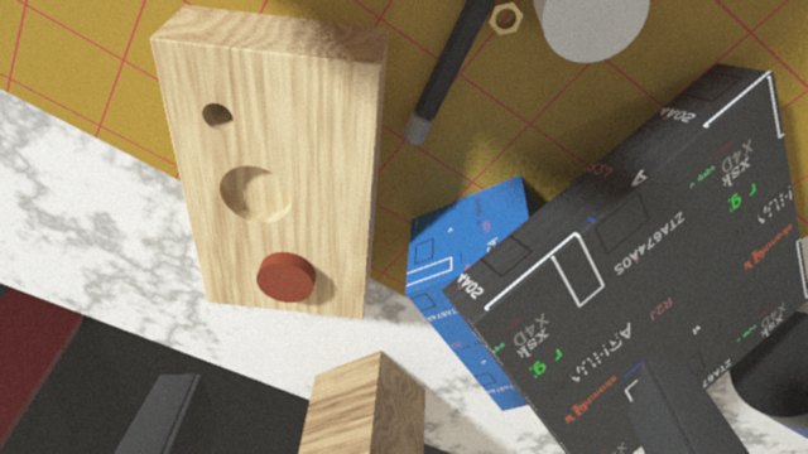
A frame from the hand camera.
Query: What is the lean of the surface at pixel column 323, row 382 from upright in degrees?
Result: 0
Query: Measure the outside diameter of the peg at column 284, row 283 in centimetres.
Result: 2
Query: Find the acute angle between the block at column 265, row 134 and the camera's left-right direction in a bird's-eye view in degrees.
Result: 85
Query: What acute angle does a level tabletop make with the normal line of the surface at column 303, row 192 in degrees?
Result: 90
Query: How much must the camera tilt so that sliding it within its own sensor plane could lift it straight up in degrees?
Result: 49
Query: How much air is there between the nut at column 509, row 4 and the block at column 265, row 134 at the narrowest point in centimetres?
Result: 3
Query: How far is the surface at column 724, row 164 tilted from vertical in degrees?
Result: 60
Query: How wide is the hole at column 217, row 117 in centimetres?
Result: 1
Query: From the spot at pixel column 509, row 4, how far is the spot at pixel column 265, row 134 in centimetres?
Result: 9
